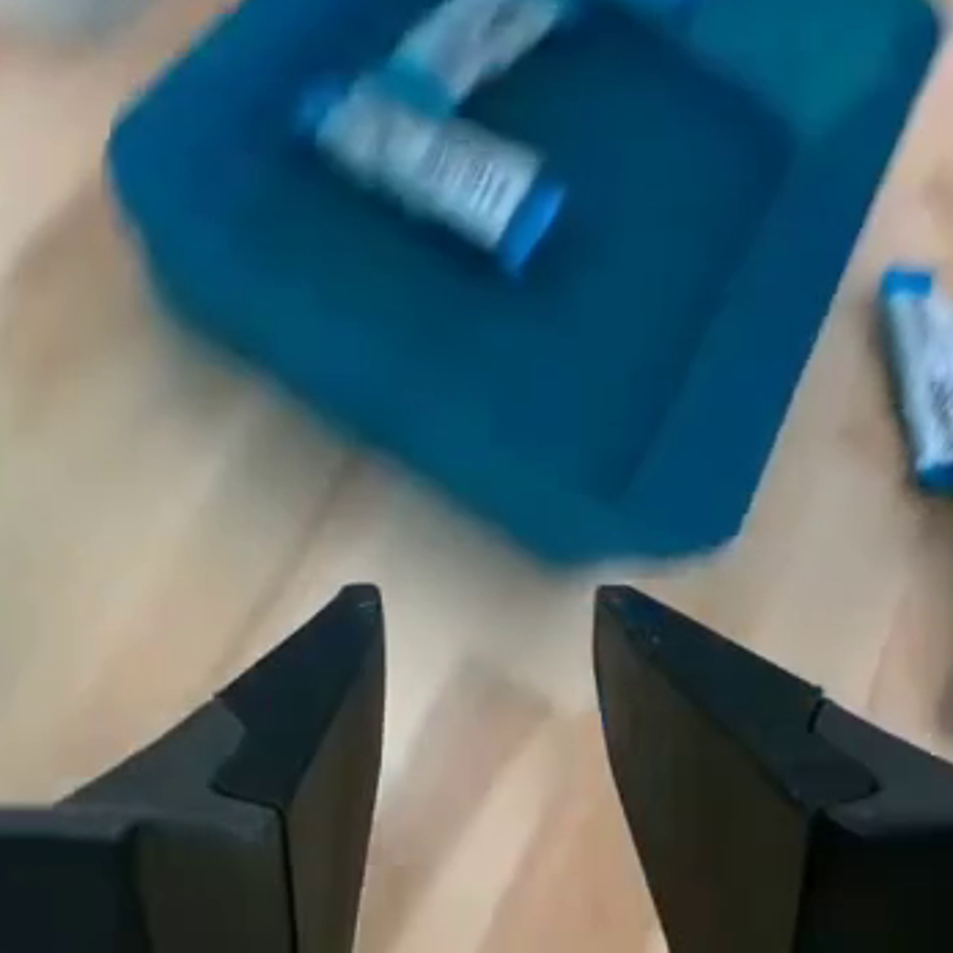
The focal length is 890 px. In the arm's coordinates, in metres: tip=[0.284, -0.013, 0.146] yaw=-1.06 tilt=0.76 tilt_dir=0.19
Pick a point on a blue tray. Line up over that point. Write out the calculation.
Blue tray: at (578, 388)
Spot straight below the gripper: (293, 724)
Error right in the picture ≈ 0.091 m
Error up in the picture ≈ 0.112 m
Picture right, in the arm's axes = (cos(yaw), sin(yaw)) = (cos(-1.06), sin(-1.06)) = (0.489, -0.872)
Picture up, in the arm's axes = (-sin(yaw), cos(yaw)) = (0.872, 0.489)
Move = error right · picture right + error up · picture up = 0.091 · (0.489, -0.872) + 0.112 · (0.872, 0.489) = (0.142, -0.025) m
Goal = tip + move = (0.284, -0.013) + (0.142, -0.025) = (0.426, -0.038) m
Length of the move = √(0.142² + (-0.025)²) = 0.144 m
Already lined up (within 0.02 m)? 0.144 ≥ 0.02, so no
